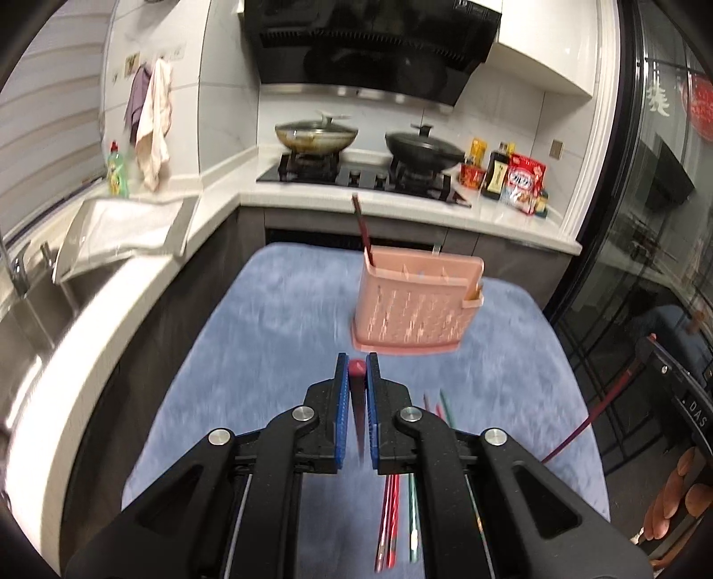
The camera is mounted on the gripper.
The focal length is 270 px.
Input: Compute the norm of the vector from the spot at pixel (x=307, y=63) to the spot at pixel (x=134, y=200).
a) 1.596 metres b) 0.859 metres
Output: b) 0.859 metres
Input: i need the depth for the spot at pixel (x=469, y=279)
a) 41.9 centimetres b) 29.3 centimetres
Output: a) 41.9 centimetres
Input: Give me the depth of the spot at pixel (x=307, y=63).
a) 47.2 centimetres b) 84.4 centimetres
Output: b) 84.4 centimetres
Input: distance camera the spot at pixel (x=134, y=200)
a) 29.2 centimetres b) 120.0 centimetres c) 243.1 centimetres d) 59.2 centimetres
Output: d) 59.2 centimetres
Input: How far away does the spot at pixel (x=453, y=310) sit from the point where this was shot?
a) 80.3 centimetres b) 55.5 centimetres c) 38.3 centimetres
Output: c) 38.3 centimetres
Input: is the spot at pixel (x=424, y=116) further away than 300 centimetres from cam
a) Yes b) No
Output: b) No
